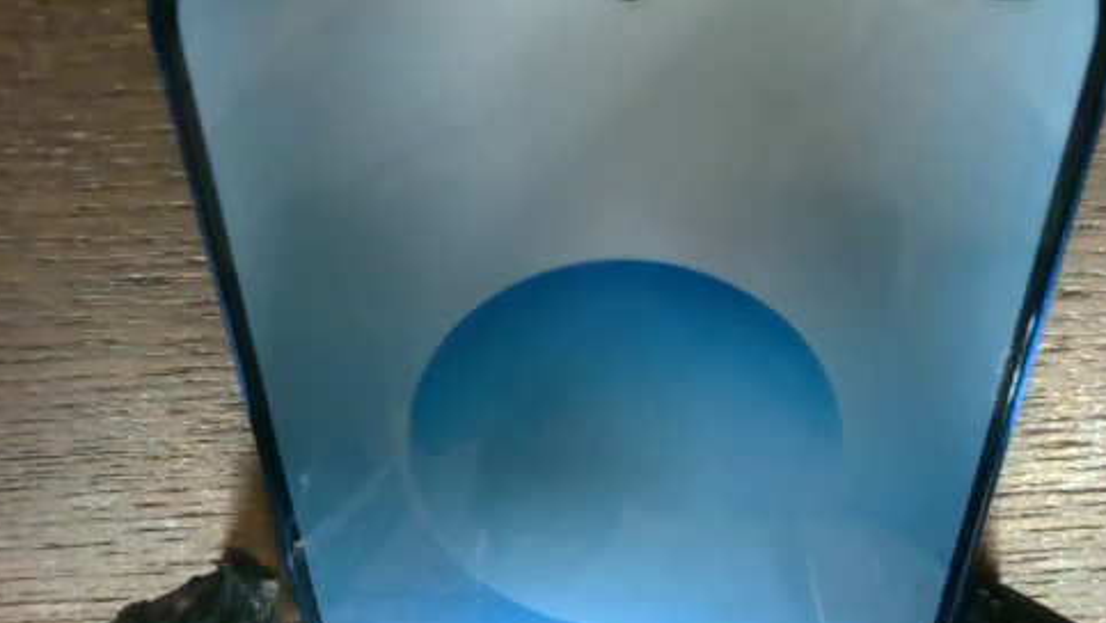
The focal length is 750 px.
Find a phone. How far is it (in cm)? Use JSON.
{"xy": [635, 195], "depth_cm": 6.6}
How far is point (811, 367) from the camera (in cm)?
7.4
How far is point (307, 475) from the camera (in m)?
0.080
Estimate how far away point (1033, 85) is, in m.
0.063
